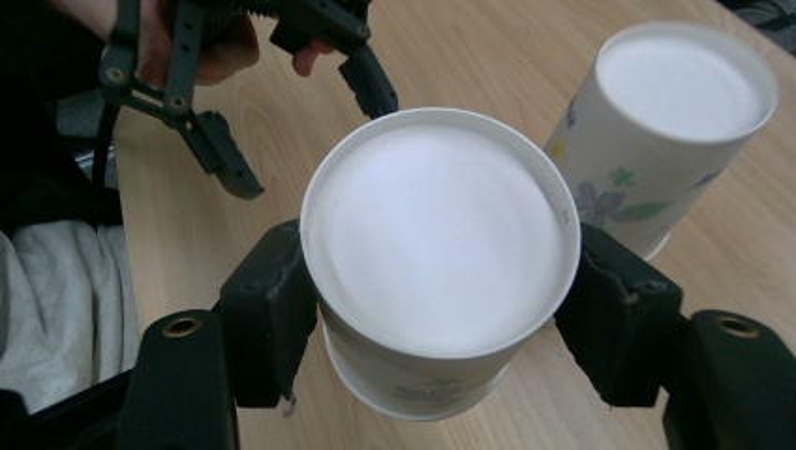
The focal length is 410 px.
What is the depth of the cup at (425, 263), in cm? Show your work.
Real size ~ 5.5 cm
Edge pixels: (317, 291), (580, 225)
Apparent size = sqrt((580 - 317)**2 + (291 - 225)**2) = 271 px
Distance from the camera = focal length * real size / apparent size = 410 * 5.5 / 271 = 8.3 cm
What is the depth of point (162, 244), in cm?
31.8
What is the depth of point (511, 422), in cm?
24.6
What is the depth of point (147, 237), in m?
0.322
